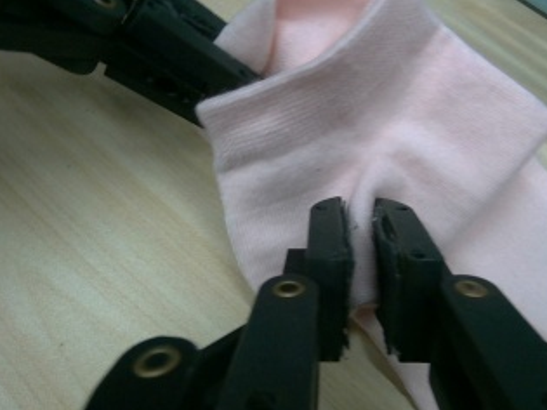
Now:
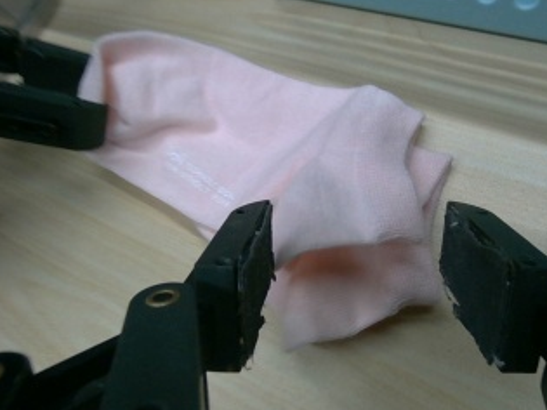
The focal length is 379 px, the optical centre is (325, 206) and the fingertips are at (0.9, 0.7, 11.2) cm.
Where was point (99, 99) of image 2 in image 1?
[259, 66]
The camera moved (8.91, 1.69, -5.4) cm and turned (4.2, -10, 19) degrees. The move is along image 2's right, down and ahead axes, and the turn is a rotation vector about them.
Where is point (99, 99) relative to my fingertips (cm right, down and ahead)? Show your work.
Same point in image 1: (259, 66)
Lens distortion: small
Corrected for the turn = (259, 66) rotated by (-4.2, 10, -19) degrees = (290, 116)
Shift in x = 290 − 99 = 191 px
Pixels from centre = 290 − 325 = -35 px
Depth = (focal length × move right − pixels from centre × move ahead) ÷ shift = (379 × 8.91 − (-35) × (-5.4)) ÷ 191 = (3376.89 − 189) ÷ 191 = 3187.89 ÷ 191 = 16.7 cm
Right of the camera = (x − centre x) × depth ÷ focal length = (99 − 325) × 16.7 ÷ 379 = -10.0 cm
Down from the camera = (y − centre y) × depth ÷ focal length = (99 − 206) × 16.7 ÷ 379 = -4.7 cm
Offset = (right, down, depth) − fingertips = (-10.0, -4.7, 16.7) − (0.9, 0.7, 11.2) = (-10.9, -5.4, 5.5) cm
If I closed now, would that point be between the fingertips? no
